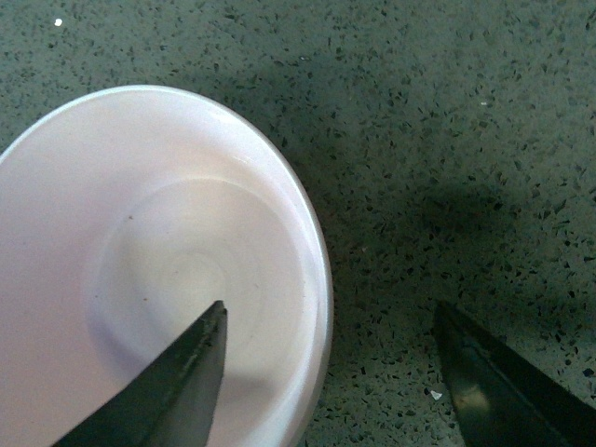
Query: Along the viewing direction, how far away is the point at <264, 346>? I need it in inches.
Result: 5.0
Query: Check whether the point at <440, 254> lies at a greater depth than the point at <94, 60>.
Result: No
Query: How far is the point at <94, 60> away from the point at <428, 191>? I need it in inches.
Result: 6.1
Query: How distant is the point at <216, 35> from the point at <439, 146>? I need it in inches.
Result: 3.9
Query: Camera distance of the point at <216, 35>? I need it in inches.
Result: 6.0
